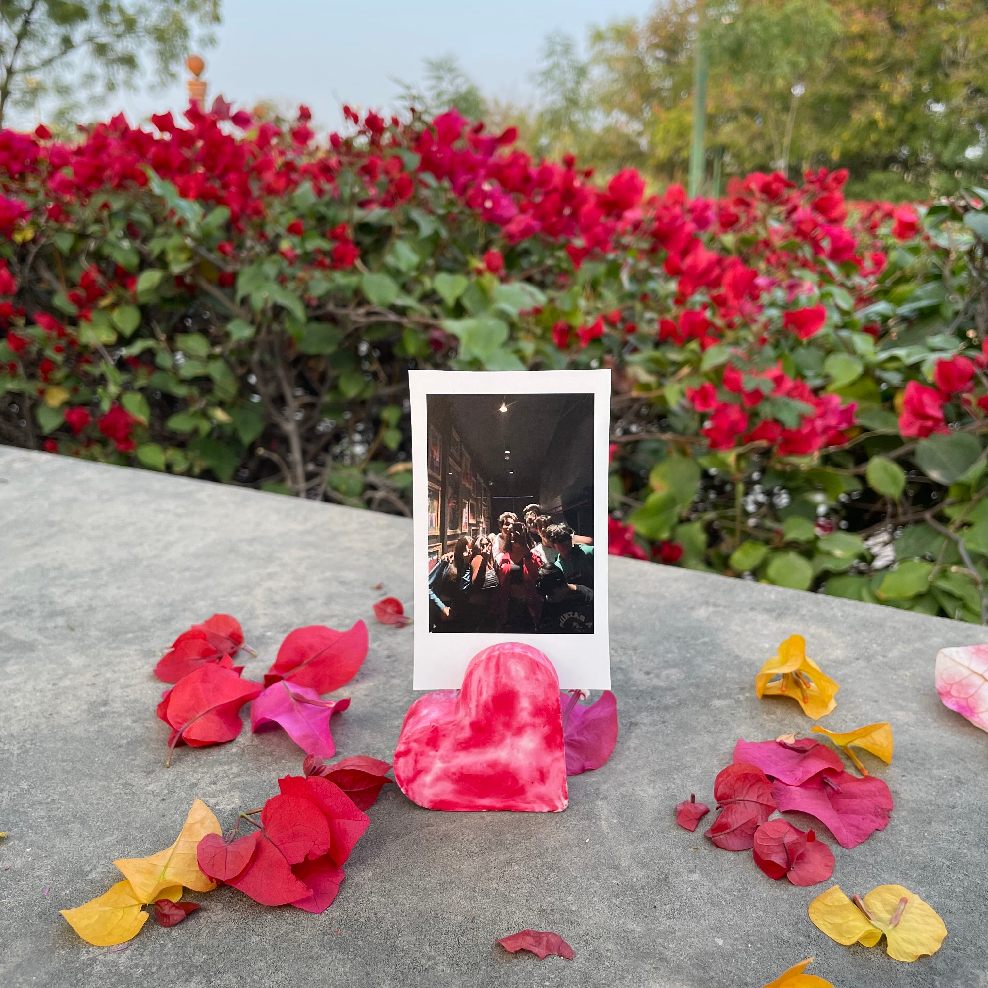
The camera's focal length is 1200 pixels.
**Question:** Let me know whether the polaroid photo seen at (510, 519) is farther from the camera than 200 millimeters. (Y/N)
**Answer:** Y.

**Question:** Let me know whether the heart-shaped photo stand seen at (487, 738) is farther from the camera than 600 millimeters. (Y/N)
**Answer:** N.

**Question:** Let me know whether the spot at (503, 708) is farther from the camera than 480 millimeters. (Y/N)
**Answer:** N.

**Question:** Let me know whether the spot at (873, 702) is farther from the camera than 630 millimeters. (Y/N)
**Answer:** N.

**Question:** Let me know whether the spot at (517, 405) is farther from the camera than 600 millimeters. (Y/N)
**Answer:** N.

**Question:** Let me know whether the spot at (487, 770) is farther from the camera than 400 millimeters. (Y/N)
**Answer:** N.

